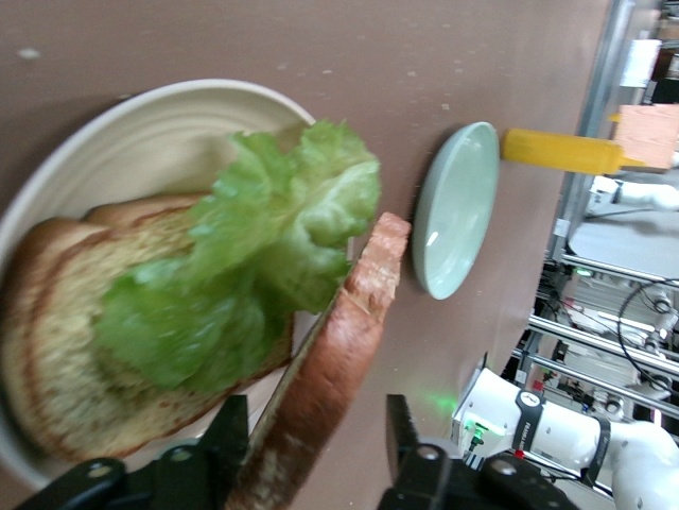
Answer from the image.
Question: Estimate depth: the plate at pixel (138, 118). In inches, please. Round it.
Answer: 6 inches

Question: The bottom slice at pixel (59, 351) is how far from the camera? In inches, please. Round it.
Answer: 6 inches

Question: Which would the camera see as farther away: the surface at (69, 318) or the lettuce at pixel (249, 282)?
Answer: the lettuce at pixel (249, 282)

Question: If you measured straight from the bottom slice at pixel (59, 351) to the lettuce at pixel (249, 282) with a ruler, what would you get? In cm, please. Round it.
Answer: 8 centimeters

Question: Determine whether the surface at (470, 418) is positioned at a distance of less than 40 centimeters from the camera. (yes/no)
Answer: no

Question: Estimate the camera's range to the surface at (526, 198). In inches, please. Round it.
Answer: 35 inches

